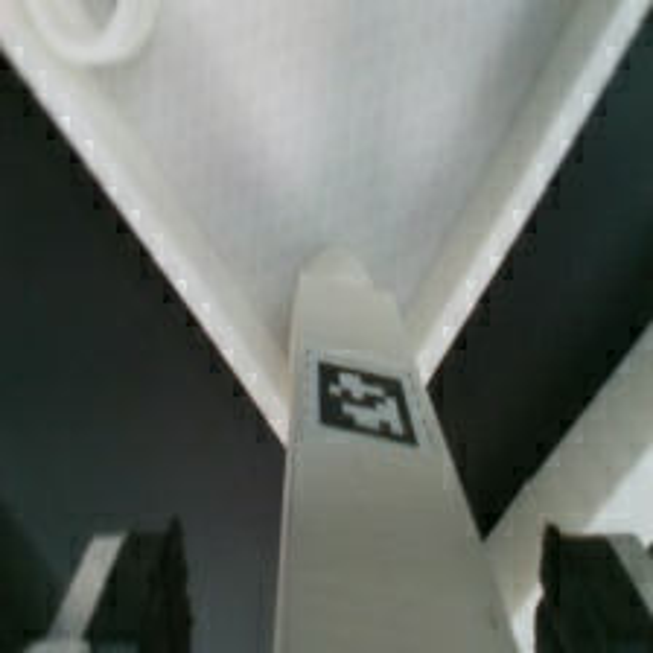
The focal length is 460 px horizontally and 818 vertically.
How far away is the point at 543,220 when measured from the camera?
18.0cm

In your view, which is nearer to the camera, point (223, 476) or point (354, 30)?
point (354, 30)

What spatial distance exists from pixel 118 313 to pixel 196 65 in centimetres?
6.1

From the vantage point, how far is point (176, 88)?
16.2 centimetres

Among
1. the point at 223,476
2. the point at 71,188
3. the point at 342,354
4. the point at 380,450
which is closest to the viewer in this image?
the point at 380,450

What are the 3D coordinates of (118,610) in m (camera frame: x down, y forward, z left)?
(0.025, 0.071, 0.033)

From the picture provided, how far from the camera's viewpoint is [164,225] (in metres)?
0.14

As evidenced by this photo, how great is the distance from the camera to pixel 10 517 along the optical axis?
0.616ft

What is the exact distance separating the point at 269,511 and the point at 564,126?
5.37 inches

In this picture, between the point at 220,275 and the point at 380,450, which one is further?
the point at 220,275

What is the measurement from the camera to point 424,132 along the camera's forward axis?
0.558 ft

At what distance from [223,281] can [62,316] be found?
6.3 cm

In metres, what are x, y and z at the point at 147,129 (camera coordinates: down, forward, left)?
(-0.038, 0.163, 0.065)

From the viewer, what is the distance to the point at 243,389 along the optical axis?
18.5 centimetres

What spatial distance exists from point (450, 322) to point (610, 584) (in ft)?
0.28

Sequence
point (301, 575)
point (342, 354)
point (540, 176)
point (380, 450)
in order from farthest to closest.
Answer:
point (540, 176)
point (342, 354)
point (380, 450)
point (301, 575)

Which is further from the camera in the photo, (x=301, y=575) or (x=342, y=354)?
(x=342, y=354)

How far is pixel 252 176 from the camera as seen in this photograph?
0.17 metres

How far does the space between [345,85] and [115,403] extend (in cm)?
11.3

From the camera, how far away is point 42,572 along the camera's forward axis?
0.634 ft

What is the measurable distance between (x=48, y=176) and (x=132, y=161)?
0.04m

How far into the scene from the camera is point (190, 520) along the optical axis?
0.633 feet

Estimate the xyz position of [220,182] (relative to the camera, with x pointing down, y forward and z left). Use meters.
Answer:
(-0.029, 0.168, 0.041)
